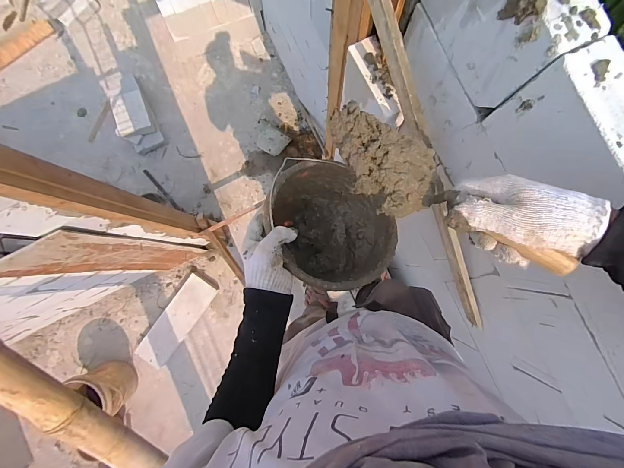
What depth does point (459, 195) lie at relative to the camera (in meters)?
0.36

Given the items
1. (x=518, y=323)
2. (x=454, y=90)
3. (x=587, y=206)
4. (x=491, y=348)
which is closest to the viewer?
(x=587, y=206)

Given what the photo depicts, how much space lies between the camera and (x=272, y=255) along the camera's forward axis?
19.22 inches

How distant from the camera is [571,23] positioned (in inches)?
14.27

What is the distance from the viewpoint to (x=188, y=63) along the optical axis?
2133 millimetres

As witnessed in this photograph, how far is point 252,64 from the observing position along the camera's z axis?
2.18m

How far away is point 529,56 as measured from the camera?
1.335 ft

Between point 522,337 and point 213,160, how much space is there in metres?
1.97

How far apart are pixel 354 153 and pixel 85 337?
2.15 meters

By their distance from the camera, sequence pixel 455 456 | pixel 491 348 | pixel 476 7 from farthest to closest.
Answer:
pixel 491 348
pixel 476 7
pixel 455 456

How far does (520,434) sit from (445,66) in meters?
0.58

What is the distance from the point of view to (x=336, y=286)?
0.53 m

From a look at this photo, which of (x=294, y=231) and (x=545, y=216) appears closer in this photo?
(x=545, y=216)

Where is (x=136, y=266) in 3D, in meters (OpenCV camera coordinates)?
(-0.881, 0.161, 1.696)

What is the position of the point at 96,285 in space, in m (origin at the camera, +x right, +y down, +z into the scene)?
(-1.067, 0.253, 1.683)

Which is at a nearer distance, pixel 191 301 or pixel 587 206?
pixel 587 206

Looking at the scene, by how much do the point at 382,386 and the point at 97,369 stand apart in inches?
83.20

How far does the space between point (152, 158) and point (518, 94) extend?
6.950 feet

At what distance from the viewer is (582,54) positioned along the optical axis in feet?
1.19

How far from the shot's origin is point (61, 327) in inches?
76.85

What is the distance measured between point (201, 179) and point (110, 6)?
1267 mm

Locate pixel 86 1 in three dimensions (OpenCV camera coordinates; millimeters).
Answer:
(-1443, -1493, 2119)

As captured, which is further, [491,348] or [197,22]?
[197,22]
